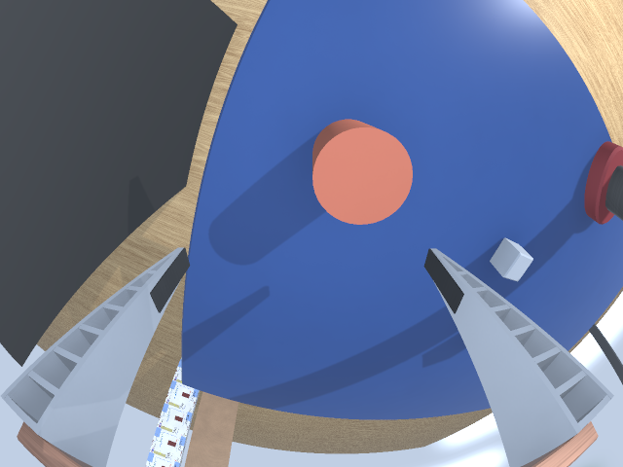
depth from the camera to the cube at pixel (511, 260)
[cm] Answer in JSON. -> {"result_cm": 14.8}
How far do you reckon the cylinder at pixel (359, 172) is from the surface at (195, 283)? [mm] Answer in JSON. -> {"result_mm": 160}
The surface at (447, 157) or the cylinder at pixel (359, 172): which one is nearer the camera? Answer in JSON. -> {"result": "cylinder at pixel (359, 172)"}
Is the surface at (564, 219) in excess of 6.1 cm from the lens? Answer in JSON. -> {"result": true}
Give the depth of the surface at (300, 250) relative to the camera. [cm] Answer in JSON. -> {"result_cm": 16.7}
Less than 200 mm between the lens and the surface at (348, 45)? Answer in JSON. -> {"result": true}
